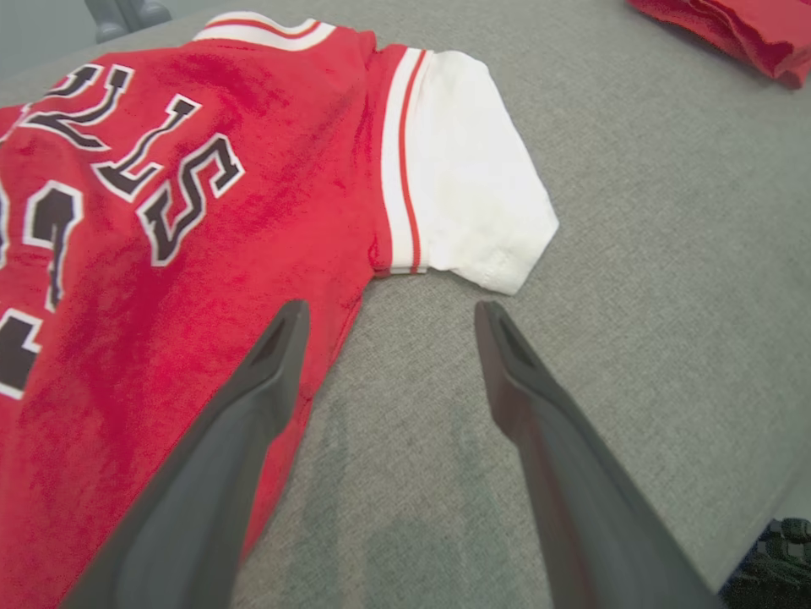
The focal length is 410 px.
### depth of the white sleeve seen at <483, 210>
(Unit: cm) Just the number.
19.7

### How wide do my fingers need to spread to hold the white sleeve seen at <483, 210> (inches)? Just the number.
2.6

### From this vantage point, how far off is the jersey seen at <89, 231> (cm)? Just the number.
13.5

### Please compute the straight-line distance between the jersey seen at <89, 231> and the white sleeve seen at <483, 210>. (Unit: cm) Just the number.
16.1

